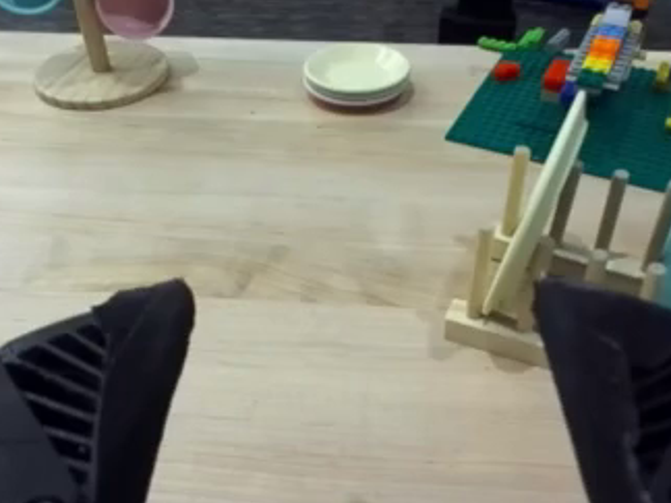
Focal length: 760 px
- Looking at this photo, is the spot at pixel <264, 247> or the spot at pixel <241, 499> farther from where the picture was taken?
- The spot at pixel <264, 247>
- Looking at this photo, is the spot at pixel <5, 23> or the spot at pixel <90, 125> farther from where the picture was taken?
- The spot at pixel <5, 23>
- Looking at this photo, is the spot at pixel <245, 32> or the spot at pixel <317, 450> farther from where the picture was taken?
- The spot at pixel <245, 32>
- Determine the distance from the spot at pixel <56, 11> to the spot at pixel <241, 499>. Use inches.
- About 111.3 inches
- I want to know how far the spot at pixel <56, 11> is from the camera. Use inches.
- About 109.6 inches
- Estimate the real-world distance between the spot at pixel <264, 247> and the spot at pixel <5, 23>. Use inches.
- About 104.2 inches
- Could you work out the distance between the spot at pixel <317, 450> and the spot at pixel <90, 125>? Use inches.
- About 12.7 inches
